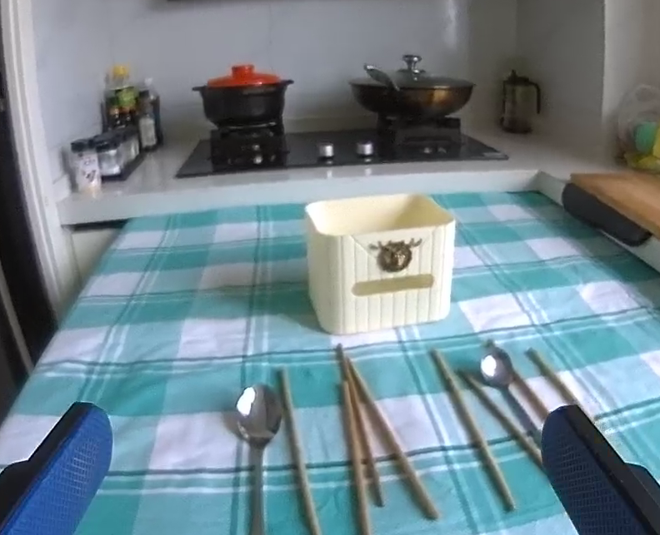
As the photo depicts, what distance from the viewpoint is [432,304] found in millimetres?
606

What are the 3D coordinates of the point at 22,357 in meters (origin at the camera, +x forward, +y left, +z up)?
(1.023, 0.708, -0.209)

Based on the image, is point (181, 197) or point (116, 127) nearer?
point (181, 197)

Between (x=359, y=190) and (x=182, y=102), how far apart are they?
74.4 cm

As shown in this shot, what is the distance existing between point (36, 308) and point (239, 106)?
0.66m

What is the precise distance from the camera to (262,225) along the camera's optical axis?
937mm

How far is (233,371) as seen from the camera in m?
0.54

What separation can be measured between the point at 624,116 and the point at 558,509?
3.448 ft

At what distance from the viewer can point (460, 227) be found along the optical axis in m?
0.90

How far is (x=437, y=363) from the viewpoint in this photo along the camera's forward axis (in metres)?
0.54

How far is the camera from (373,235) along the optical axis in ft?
1.81

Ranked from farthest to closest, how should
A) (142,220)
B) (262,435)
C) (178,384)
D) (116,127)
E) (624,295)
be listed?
(116,127) → (142,220) → (624,295) → (178,384) → (262,435)

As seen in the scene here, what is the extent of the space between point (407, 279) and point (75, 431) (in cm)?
50.8

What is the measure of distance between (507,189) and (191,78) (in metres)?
0.97

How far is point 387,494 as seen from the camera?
0.38 m

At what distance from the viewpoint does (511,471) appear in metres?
0.39

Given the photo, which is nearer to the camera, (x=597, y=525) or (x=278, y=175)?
(x=597, y=525)

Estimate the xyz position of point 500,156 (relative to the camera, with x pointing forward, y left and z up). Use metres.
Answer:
(1.133, -0.396, 0.256)

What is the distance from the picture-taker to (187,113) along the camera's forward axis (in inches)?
57.84

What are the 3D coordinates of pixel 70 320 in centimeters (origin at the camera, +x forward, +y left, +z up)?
(63.5, 35.2, -7.3)

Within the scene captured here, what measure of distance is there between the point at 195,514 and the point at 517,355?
0.38 m

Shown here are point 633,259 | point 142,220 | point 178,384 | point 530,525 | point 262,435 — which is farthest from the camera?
point 142,220
